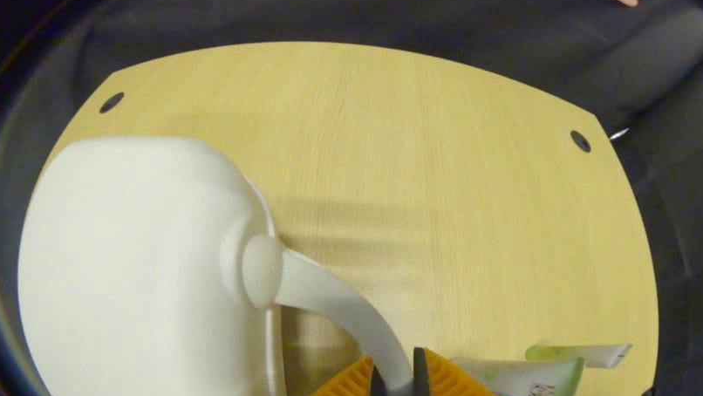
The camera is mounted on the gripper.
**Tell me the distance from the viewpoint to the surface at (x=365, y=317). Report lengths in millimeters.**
Around 103 millimeters.

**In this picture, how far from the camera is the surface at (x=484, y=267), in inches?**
Around 10.0 inches.

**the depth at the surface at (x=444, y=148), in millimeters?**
Around 323 millimeters.

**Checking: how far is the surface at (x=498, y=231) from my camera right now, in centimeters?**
Around 27.5 centimeters.

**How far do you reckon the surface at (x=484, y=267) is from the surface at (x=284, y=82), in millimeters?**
Around 372 millimeters.

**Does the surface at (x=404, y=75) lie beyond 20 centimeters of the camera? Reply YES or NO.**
YES.

